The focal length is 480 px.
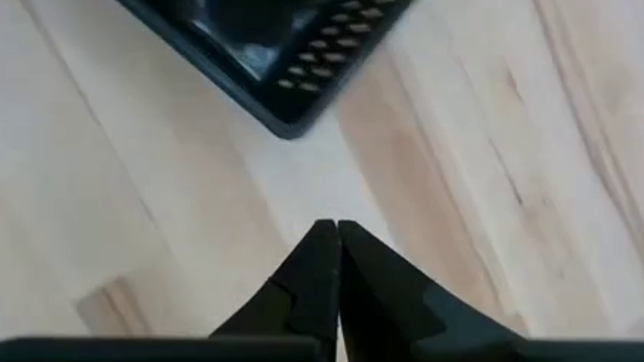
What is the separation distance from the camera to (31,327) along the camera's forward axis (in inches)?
7.28

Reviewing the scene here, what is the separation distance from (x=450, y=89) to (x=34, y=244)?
0.617ft

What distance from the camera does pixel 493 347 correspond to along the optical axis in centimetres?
4.1

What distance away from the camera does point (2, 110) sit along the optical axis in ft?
0.567

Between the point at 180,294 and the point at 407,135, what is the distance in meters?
0.121

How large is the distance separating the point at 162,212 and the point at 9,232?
0.189 feet

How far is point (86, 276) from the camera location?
7.43 inches

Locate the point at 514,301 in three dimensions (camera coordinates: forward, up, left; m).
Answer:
(0.248, -0.060, -0.095)

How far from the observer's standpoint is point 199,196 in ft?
0.649

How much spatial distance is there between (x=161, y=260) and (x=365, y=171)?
96 millimetres

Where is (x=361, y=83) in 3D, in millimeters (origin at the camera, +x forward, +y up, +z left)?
(212, 43, -17)

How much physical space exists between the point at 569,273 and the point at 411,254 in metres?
0.089

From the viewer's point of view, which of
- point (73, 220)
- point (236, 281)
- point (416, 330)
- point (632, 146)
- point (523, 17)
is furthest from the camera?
point (632, 146)

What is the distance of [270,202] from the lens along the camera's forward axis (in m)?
0.207

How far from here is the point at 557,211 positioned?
249mm

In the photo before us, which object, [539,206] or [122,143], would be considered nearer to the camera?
[122,143]

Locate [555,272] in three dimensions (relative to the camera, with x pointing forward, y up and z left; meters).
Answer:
(0.253, -0.046, -0.117)

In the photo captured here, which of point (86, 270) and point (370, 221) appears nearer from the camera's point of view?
point (86, 270)

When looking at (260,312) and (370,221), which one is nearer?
(260,312)

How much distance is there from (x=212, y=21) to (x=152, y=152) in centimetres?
5.8

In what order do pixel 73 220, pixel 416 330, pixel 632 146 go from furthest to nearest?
pixel 632 146 > pixel 73 220 > pixel 416 330

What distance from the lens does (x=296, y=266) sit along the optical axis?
0.266 feet

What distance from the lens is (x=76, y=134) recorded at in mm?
181
